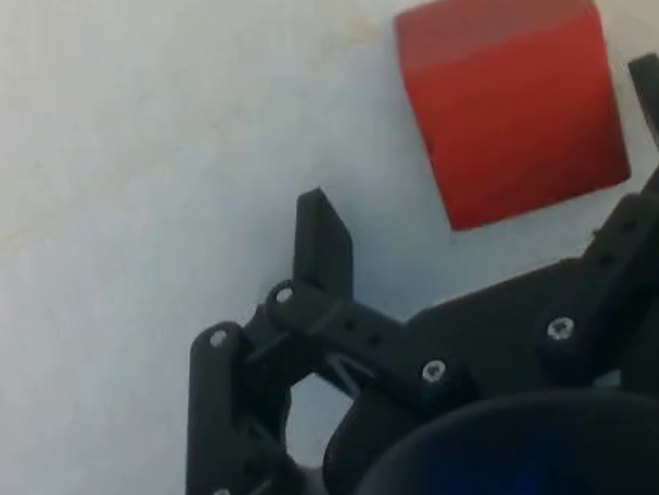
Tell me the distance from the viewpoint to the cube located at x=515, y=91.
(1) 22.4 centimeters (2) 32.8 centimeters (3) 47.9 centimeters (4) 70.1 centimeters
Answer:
(1) 22.4 centimeters
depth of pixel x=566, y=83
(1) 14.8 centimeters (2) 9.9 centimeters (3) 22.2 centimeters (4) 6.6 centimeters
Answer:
(3) 22.2 centimeters
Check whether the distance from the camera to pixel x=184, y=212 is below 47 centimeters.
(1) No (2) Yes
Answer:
(2) Yes
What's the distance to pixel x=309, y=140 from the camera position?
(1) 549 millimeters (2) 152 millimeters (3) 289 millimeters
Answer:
(3) 289 millimeters
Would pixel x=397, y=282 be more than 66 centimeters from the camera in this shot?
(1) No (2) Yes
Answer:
(1) No
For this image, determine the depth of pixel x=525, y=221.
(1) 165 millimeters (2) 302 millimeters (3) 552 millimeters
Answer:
(2) 302 millimeters
